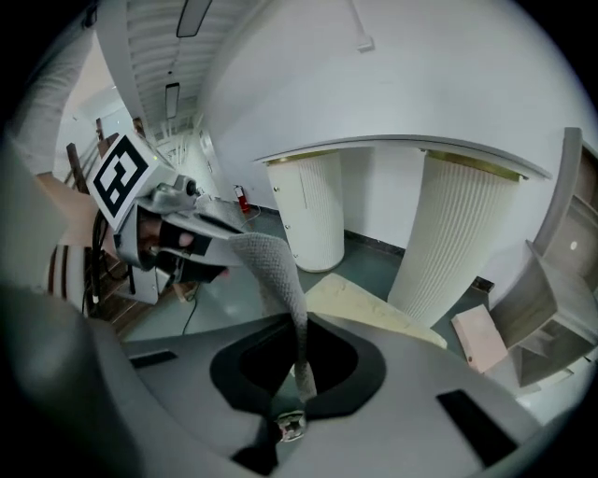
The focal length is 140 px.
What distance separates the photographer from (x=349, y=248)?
1118 mm

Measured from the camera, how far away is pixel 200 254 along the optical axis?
0.111 metres

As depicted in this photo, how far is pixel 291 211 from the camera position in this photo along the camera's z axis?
738 mm

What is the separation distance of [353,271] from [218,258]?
949mm

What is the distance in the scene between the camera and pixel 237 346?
0.054m

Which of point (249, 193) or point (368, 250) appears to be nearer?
point (368, 250)

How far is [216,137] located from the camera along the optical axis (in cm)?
202.1

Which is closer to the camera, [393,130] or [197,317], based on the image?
[393,130]

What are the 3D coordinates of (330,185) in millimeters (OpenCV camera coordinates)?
(143, -283, 658)

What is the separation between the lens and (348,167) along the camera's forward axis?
864mm

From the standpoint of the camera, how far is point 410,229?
2.522ft

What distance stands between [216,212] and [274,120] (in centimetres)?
241.6

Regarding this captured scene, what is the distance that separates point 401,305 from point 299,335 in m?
0.641

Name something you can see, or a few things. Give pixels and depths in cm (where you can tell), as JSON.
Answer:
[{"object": "cloth", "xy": [272, 261], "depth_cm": 9.9}, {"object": "seat", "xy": [365, 303], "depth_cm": 29.3}, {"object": "pink board", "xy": [481, 341]}]

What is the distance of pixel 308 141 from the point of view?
94.3 centimetres

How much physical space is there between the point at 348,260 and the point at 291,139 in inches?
43.09

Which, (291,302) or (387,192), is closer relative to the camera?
(291,302)

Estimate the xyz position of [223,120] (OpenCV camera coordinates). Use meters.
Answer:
(-1.168, -1.842, 1.570)
